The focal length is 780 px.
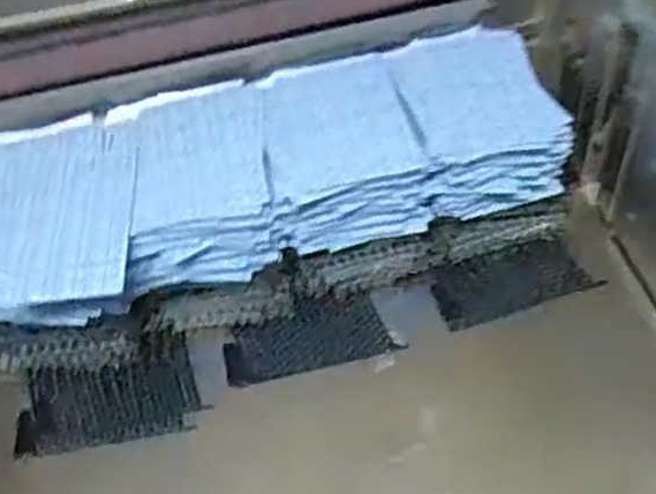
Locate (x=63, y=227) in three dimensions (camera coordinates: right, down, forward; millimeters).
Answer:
(-246, -18, 731)

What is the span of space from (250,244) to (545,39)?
402 millimetres

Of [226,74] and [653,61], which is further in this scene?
[226,74]

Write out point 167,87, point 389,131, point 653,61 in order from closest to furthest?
1. point 653,61
2. point 389,131
3. point 167,87

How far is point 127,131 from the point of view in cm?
79.1

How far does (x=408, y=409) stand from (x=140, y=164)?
34.8 cm

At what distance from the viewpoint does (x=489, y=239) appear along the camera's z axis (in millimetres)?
806

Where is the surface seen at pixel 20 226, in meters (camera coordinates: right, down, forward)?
(-0.288, -0.019, 0.735)

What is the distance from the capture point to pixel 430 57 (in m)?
0.81

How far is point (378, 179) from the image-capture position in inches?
28.51

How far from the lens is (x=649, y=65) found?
2.189 ft

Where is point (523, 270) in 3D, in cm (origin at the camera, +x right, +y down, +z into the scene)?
(20.3, 2.4, 80.7)

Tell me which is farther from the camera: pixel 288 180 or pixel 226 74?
pixel 226 74

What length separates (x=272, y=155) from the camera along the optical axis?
746 millimetres

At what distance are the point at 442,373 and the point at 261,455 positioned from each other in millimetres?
187

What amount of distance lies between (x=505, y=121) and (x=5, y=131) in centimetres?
50.5

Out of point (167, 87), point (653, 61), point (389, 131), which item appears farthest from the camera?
point (167, 87)

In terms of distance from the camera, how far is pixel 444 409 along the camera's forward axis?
72.7cm

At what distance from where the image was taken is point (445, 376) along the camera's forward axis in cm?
73.7

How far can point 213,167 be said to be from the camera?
2.444ft

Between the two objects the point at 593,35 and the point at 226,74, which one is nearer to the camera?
the point at 593,35

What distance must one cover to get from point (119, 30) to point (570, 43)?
18.43 inches

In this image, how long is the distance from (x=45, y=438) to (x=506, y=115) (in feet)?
1.77
